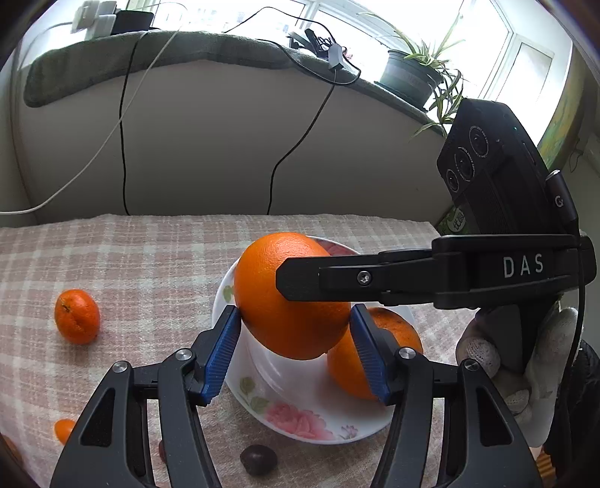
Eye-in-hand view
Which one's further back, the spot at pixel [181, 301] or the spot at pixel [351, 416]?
the spot at pixel [181, 301]
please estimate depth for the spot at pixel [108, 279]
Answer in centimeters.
roughly 15.0 cm
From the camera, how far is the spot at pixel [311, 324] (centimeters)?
roughly 10.5 cm
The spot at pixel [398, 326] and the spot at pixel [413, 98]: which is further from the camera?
the spot at pixel [413, 98]
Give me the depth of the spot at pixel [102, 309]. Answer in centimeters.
roughly 13.3 cm
